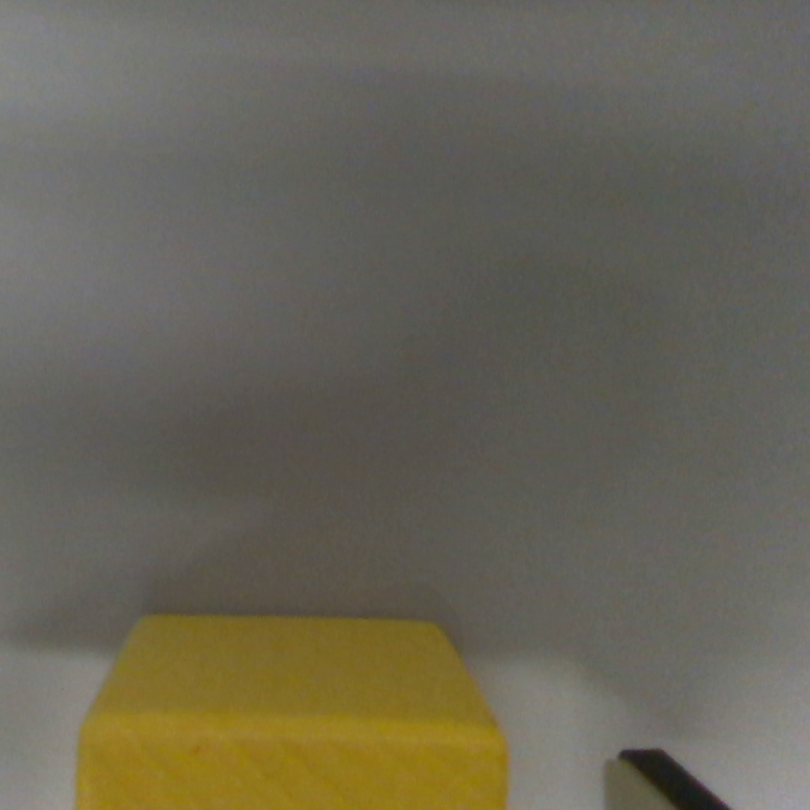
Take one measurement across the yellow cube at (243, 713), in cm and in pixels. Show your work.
True span ≈ 4.3 cm
Edges: (90, 713), (489, 713)
Apparent span = 489 - 90 = 399 px
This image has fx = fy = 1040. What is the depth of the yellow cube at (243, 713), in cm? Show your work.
Depth = focal length * true span / apparent span = 1040 * 4.3 / 399 = 11.2 cm
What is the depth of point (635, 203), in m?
0.145
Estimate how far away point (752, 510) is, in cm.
14.7
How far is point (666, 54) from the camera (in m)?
0.143
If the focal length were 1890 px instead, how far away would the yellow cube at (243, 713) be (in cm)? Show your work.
Depth = focal length * true span / apparent span = 1890 * 4.3 / 399 = 20.4 cm
